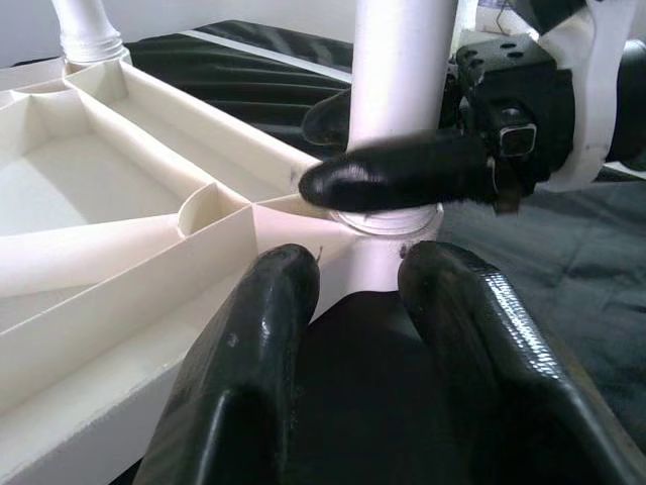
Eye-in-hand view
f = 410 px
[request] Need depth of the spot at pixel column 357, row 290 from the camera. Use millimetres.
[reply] 212
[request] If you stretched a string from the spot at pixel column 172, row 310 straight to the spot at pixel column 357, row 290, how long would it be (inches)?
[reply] 3.6
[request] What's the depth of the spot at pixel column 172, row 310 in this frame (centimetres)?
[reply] 18.6
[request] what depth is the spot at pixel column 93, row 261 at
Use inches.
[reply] 7.5
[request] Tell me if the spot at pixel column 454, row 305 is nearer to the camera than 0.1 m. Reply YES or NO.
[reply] YES
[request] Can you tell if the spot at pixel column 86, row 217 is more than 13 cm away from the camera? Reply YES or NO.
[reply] YES
